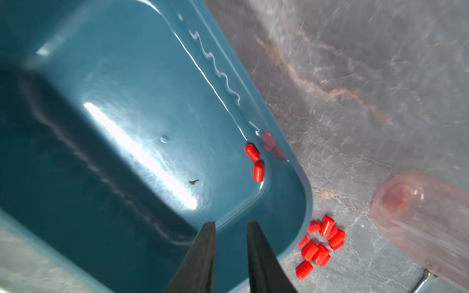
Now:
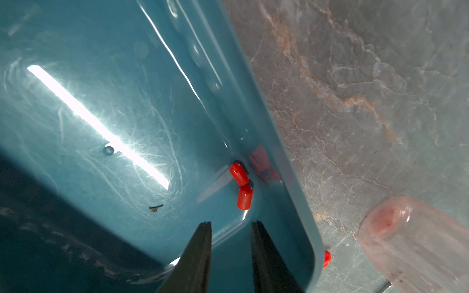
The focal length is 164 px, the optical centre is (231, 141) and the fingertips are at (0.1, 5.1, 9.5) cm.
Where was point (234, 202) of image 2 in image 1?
[250, 176]
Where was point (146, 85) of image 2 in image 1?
[187, 94]
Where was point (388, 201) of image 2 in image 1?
[394, 179]
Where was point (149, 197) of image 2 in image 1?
[189, 174]
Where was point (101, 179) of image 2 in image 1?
[159, 160]
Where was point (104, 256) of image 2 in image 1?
[158, 221]
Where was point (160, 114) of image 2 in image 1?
[195, 112]
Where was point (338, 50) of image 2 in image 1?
[316, 56]
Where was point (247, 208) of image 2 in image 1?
[261, 181]
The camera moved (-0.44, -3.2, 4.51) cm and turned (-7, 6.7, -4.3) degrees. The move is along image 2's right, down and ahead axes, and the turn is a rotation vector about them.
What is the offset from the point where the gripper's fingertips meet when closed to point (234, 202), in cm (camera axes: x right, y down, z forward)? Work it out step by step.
Same point in image 1: (250, 176)
Lens distortion: small
Corrected for the turn = (250, 176) rotated by (7, -6.7, 4.3) degrees = (229, 156)
Disparity in y = 156 − 202 = -46 px
Pixels from centre = 156 − 141 = 15 px
Depth = (focal length × move down − pixels from centre × move ahead) / disparity = (164 × (-3.2) − 15 × 4.51) / (-46) = (-524.8 − 67.65) / (-46) = -592.45 / (-46) = 12.9 cm
Right of the camera ≈ 0.3 cm
Down from the camera ≈ 4.4 cm
Offset = (right, down, depth) − fingertips = (0.3, 4.4, 12.9) − (0.1, 5.1, 9.5) = (0.2, -0.7, 3.4) cm
Would closing now pinch that exact spot? no
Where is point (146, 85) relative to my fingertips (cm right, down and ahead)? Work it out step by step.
Same point in image 1: (187, 94)
Lens distortion: small
Corrected for the turn = (187, 94) rotated by (7, -6.7, 4.3) degrees = (168, 65)
Disparity in x = 168 − 146 = 22 px
Pixels from centre = 168 − 231 = -63 px
Depth = (focal length × move right − pixels from centre × move ahead) / disparity = (164 × (-0.44) − (-63) × 4.51) / 22 = (-72.16 − (-284.13)) / 22 = 211.97 / 22 = 9.6 cm
Right of the camera ≈ -5.0 cm
Down from the camera ≈ -3.1 cm
Offset = (right, down, depth) − fingertips = (-5.0, -3.1, 9.6) − (0.1, 5.1, 9.5) = (-5.1, -8.2, 0.1) cm
Would closing now pinch that exact spot? no
